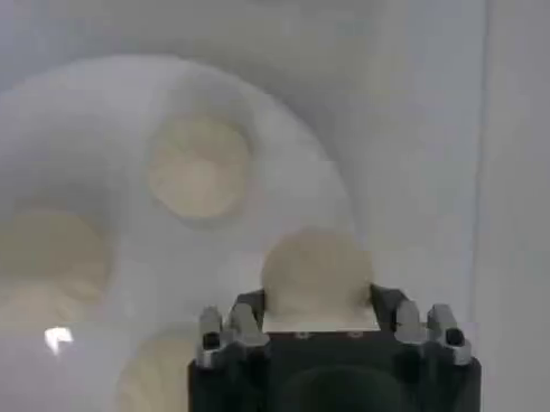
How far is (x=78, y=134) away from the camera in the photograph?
0.867ft

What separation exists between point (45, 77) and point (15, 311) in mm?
154

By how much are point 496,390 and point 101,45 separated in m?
0.459

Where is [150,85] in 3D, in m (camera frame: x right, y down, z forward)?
(-0.088, -0.086, 0.273)

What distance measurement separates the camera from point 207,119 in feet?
0.936

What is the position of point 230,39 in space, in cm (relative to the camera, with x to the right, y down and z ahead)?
(-3.5, -13.2, 30.1)

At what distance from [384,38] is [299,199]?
0.583ft

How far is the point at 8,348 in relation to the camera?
0.254 m

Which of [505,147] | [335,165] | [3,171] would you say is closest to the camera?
[3,171]

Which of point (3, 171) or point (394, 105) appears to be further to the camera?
point (394, 105)

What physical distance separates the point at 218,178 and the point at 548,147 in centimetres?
29.9

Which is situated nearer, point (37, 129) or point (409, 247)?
point (37, 129)

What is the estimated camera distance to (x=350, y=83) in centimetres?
33.5

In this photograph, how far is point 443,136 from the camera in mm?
368

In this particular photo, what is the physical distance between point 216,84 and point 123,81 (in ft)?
0.209

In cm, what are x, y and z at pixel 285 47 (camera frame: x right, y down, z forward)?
(0.9, -13.3, 31.5)

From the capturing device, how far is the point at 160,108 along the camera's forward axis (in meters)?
0.279

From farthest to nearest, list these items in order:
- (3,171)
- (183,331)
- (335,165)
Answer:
(335,165), (183,331), (3,171)

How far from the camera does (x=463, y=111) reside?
0.375 metres

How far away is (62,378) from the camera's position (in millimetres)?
264

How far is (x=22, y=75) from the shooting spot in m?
0.258

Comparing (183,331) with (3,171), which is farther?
(183,331)

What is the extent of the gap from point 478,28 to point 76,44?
379 millimetres
